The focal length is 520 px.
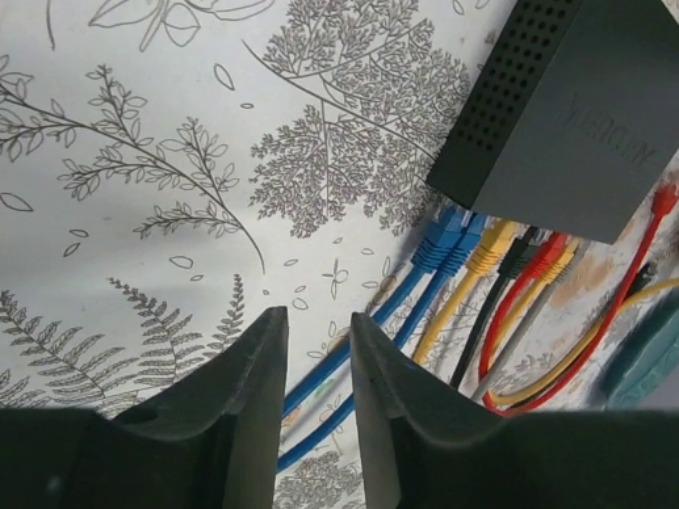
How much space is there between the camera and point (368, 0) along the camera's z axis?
0.155m

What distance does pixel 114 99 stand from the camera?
0.127 metres

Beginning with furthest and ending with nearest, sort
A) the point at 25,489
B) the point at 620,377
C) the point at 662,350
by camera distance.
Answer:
1. the point at 662,350
2. the point at 620,377
3. the point at 25,489

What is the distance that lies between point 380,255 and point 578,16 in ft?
0.373

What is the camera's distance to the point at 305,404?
0.252m

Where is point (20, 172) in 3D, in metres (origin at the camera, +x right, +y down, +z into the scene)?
(-0.078, -0.020, 0.123)

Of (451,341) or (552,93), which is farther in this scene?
(451,341)

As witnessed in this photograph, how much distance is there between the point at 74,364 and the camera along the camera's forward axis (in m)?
0.160

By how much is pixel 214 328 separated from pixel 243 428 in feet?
0.406

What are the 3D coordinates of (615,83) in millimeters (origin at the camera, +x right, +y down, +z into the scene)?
(114, -71, 216)

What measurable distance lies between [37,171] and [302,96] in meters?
0.078

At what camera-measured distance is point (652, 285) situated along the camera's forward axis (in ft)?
1.560

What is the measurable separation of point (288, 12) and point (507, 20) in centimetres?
9.4

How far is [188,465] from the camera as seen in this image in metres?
0.046

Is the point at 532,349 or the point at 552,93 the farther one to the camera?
the point at 532,349

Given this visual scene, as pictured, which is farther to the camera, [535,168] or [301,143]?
[535,168]

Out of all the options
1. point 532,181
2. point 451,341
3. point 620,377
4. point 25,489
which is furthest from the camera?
point 620,377

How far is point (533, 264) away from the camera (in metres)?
0.285

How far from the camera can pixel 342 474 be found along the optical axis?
1.047ft

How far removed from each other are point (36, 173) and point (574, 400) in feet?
1.894

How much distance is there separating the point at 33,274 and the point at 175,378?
7.0cm

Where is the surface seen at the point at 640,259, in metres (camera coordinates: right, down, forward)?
(0.246, 0.004, 0.426)

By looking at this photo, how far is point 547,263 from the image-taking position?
292 mm
